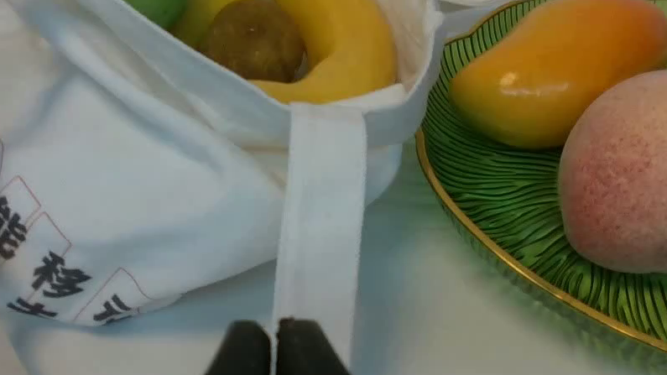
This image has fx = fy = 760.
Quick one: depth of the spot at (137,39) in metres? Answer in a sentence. From the look of it, the spot at (137,39) is 0.228 m from the camera.
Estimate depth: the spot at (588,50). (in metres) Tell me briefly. The spot at (588,50) is at a depth of 0.347 m.
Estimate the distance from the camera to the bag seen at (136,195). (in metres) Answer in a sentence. The z-distance from the camera to the bag seen at (136,195) is 0.245 m.
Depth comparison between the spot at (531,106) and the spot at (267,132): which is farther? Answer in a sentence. Between the spot at (531,106) and the spot at (267,132), the object deeper in the scene is the spot at (531,106).
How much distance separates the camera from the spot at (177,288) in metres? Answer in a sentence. The spot at (177,288) has a depth from the camera of 0.259 m.
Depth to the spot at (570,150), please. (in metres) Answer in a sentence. The photo places the spot at (570,150) at a depth of 0.301 m.
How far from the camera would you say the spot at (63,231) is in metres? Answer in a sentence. Relative to the camera, the spot at (63,231) sits at a depth of 0.249 m.
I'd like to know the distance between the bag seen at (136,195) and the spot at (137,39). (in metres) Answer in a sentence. A straight line from the bag seen at (136,195) to the spot at (137,39) would be 0.051 m long.
